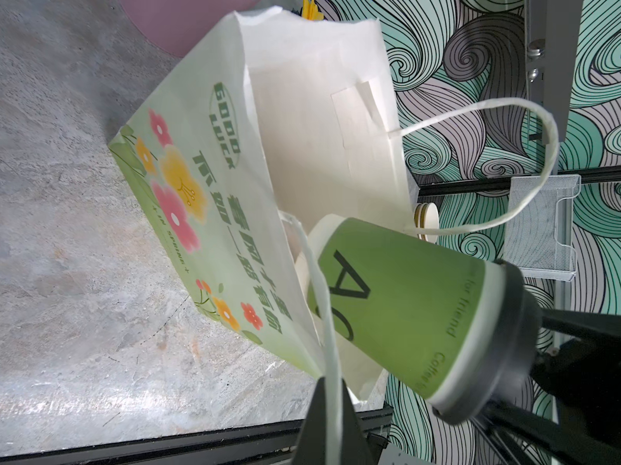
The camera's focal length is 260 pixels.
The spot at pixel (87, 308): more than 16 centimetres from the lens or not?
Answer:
yes
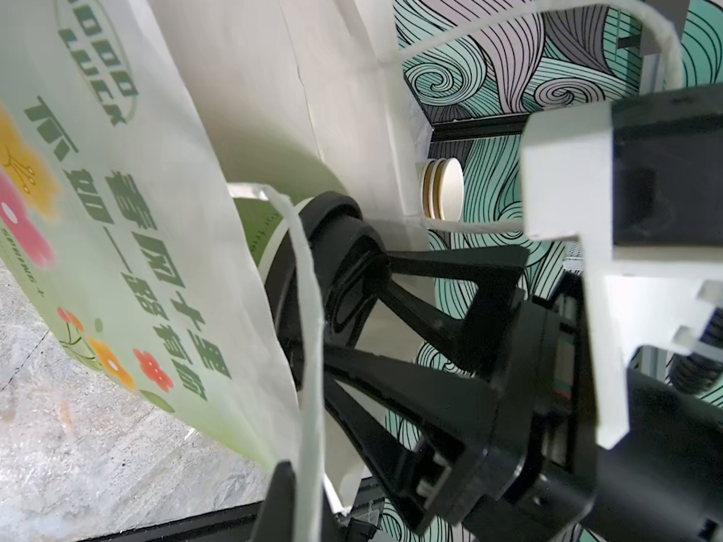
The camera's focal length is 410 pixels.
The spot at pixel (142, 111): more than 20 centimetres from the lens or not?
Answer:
no
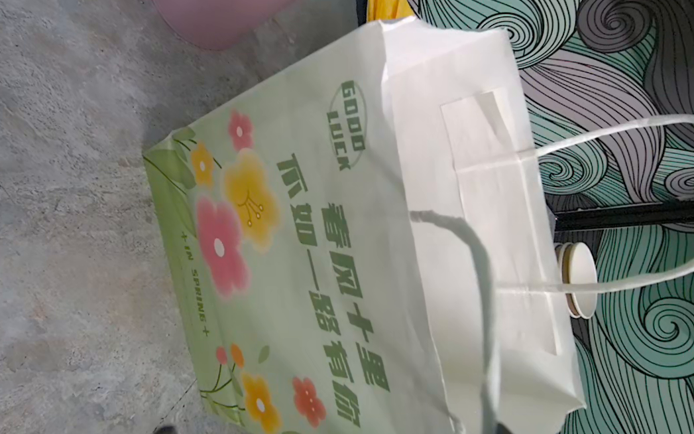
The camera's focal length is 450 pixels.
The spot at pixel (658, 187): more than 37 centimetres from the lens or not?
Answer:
yes
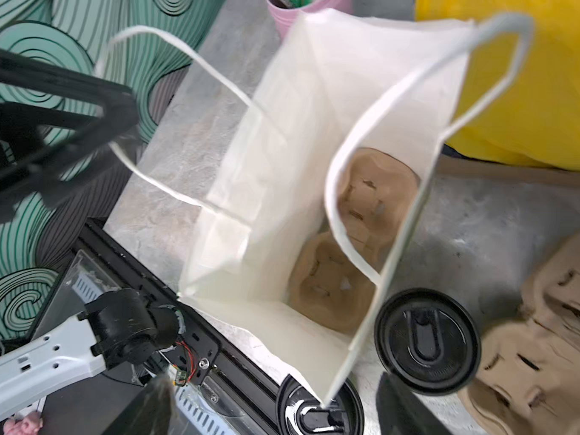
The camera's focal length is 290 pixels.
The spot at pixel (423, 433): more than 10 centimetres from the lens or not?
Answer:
no
